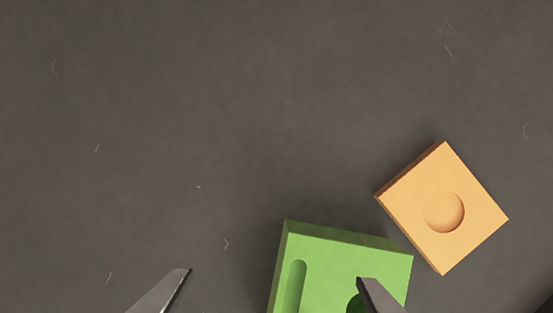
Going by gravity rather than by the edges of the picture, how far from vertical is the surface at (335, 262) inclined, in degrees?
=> 90
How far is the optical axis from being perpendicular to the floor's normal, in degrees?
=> 88
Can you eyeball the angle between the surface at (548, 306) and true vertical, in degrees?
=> 0
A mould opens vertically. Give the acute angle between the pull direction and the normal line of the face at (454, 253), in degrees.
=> 0
